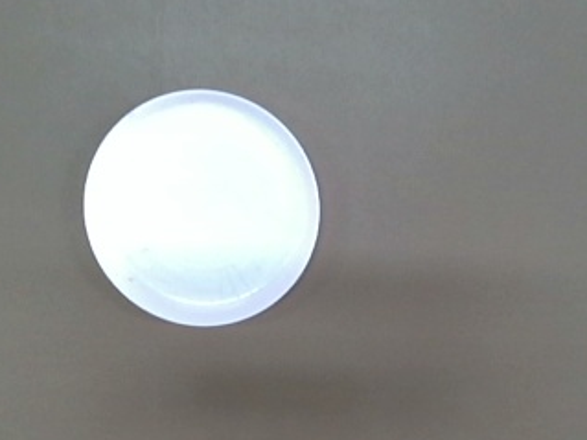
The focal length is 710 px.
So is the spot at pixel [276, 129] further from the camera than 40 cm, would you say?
yes
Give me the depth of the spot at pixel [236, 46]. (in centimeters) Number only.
56.6
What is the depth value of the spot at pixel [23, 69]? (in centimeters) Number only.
56.5
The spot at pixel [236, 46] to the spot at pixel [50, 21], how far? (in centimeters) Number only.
14.2
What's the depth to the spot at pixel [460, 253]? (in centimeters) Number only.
58.8
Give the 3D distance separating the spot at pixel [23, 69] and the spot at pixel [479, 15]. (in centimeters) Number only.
35.2
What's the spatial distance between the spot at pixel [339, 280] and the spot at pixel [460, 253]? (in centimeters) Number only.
10.2
